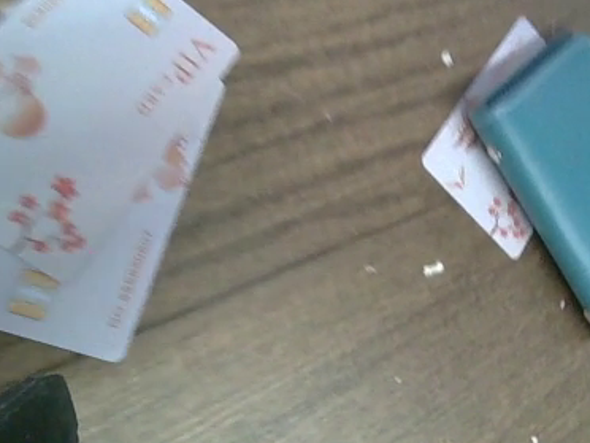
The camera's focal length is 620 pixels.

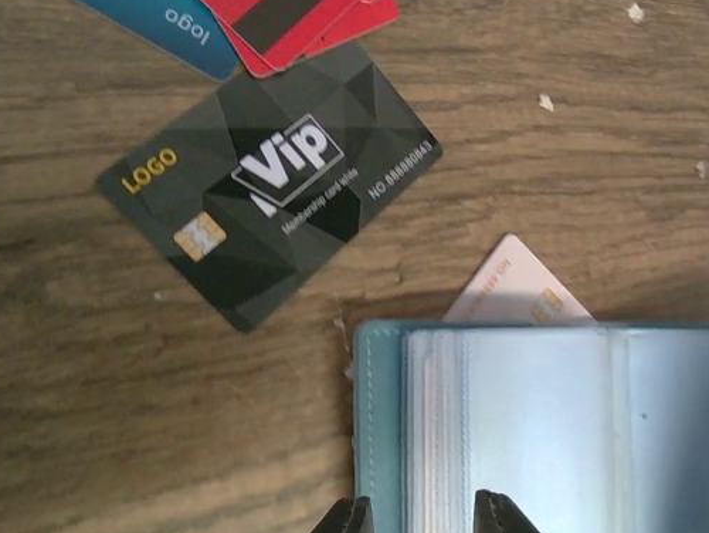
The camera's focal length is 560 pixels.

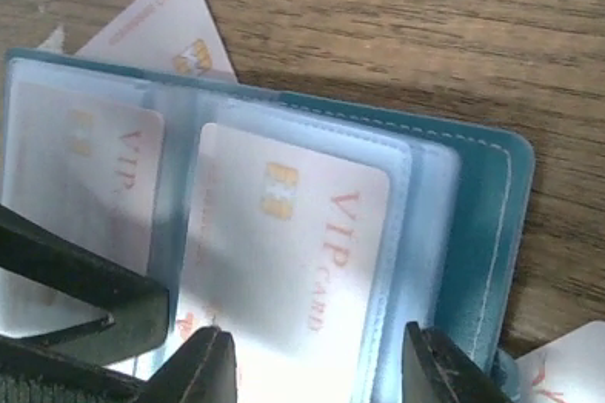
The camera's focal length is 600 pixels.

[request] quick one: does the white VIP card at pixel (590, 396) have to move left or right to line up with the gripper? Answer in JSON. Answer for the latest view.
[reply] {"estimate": "left"}
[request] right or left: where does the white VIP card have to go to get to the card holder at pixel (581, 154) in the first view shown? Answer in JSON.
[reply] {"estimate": "right"}
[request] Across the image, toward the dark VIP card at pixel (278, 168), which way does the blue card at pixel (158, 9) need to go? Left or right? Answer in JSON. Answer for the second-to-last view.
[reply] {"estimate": "right"}
